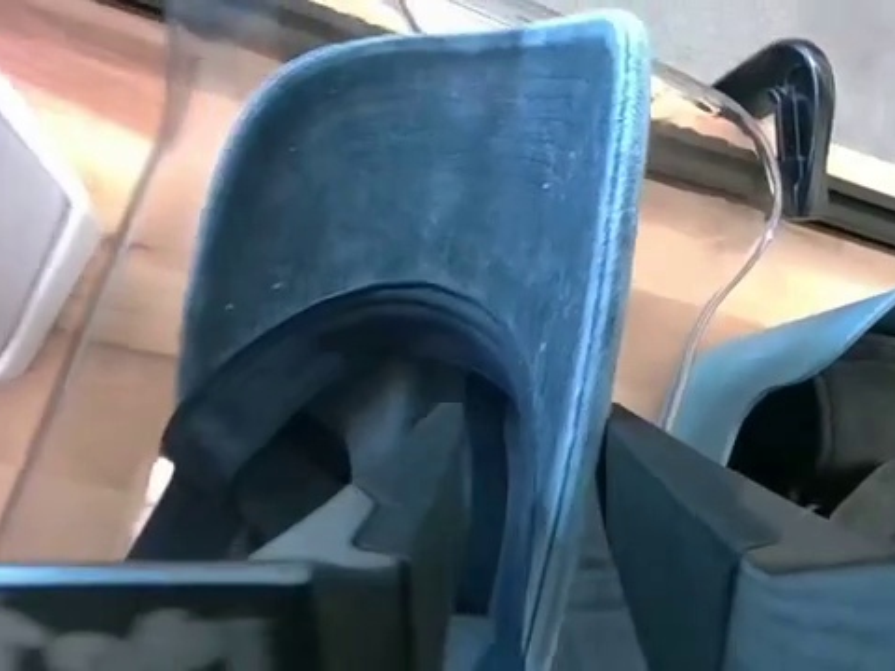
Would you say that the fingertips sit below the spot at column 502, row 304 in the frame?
yes

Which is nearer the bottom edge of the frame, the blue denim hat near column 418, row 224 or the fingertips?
the fingertips

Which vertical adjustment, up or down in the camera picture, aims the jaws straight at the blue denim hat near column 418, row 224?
up

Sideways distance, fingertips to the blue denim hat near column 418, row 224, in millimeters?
left: 26 mm

